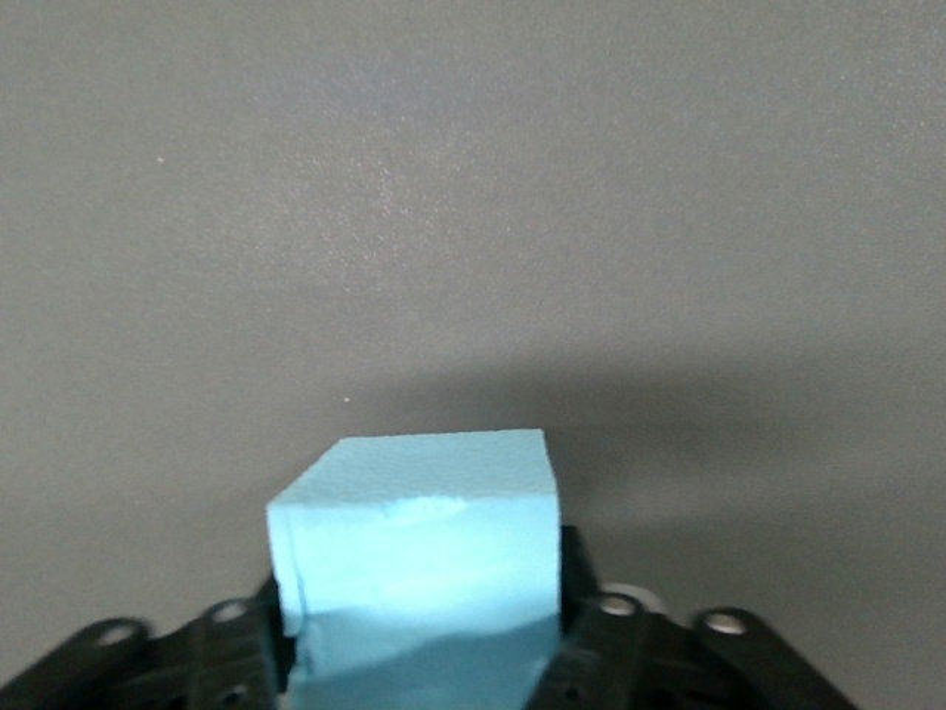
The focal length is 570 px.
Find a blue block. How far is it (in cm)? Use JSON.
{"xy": [416, 543], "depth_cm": 10.9}
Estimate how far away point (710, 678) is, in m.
0.100
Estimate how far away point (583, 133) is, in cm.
16.0
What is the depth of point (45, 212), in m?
0.168
